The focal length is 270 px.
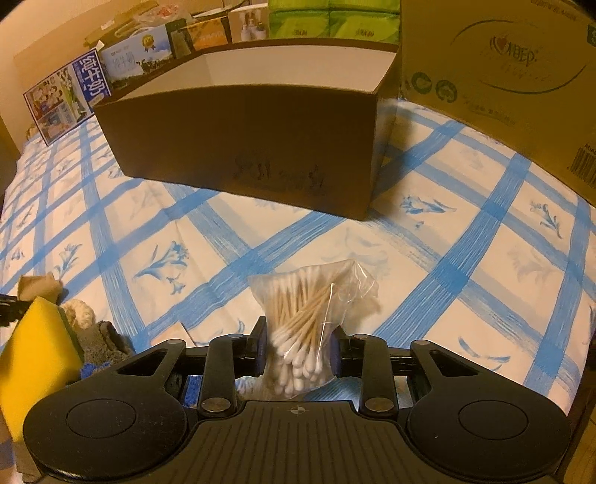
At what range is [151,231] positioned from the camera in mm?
259

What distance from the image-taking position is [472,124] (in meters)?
0.34

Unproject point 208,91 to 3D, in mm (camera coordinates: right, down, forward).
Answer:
(-71, -132, 186)

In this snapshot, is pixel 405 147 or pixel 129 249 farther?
pixel 405 147

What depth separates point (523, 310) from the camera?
0.552ft

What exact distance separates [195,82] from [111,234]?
309 mm

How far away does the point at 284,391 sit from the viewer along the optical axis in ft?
0.41

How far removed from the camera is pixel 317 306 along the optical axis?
141 mm

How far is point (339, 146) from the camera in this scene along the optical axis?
0.19 meters

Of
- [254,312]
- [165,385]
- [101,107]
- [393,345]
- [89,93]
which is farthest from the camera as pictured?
[89,93]

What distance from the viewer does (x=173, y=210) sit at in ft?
0.90

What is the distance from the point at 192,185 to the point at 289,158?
5.40 inches

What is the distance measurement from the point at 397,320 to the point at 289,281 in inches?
3.35

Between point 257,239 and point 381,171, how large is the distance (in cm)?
15.3

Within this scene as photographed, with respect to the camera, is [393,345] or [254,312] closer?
[393,345]

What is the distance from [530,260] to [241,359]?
26.1 cm

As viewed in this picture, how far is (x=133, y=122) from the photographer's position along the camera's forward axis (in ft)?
0.80

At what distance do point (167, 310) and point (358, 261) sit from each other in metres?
0.16

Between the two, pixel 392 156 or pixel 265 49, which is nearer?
pixel 392 156

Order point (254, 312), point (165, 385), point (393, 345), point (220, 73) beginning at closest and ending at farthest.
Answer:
point (165, 385) < point (393, 345) < point (254, 312) < point (220, 73)

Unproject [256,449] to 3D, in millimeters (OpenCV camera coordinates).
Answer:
(-8, 37, 44)

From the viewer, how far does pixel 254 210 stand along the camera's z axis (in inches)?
10.26

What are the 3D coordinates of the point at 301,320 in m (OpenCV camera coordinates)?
(0.002, 0.031, 0.137)
